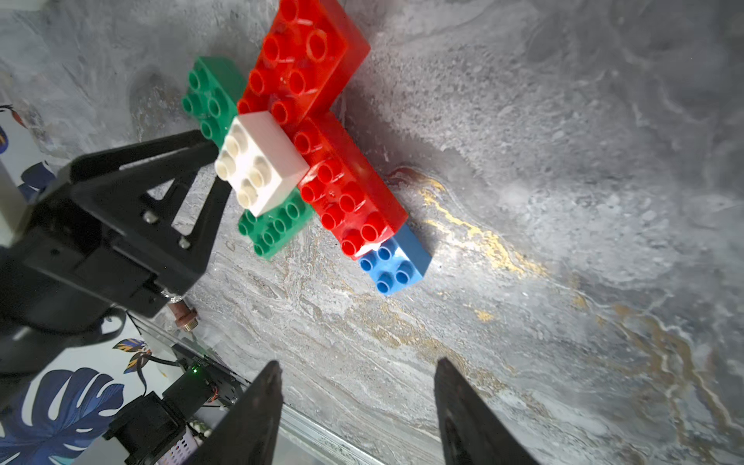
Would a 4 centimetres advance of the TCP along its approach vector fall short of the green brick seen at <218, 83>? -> yep
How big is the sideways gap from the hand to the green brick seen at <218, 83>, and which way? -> left 8.1 centimetres
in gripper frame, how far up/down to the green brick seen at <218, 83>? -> up 9.0 centimetres
